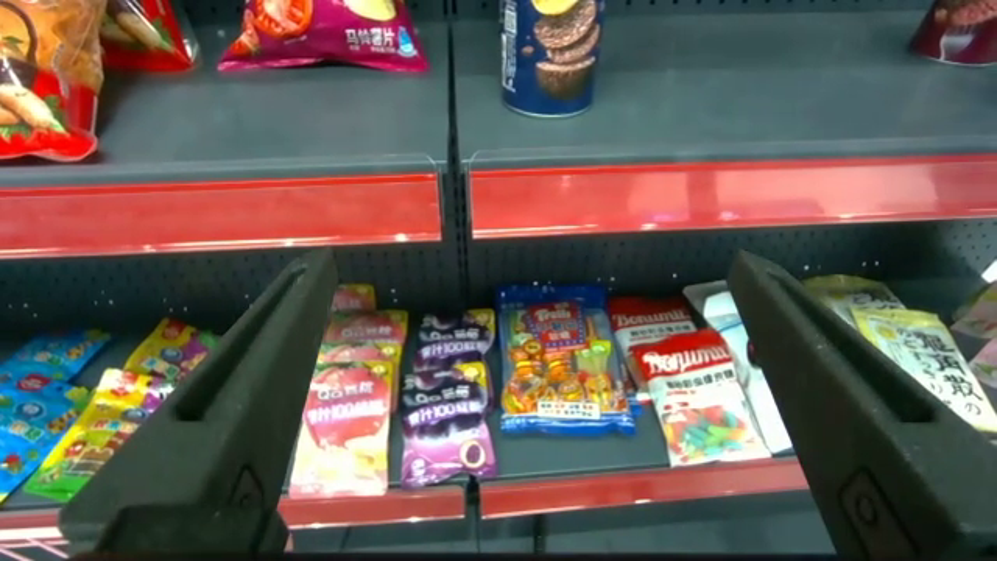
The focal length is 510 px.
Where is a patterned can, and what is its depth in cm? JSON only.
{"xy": [552, 28], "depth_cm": 31.5}
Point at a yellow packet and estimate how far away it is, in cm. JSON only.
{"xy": [908, 334], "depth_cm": 70.4}
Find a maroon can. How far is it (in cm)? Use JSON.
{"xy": [957, 31], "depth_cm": 42.1}
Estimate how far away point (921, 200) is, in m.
0.320
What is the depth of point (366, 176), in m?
0.294
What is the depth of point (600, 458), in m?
0.602
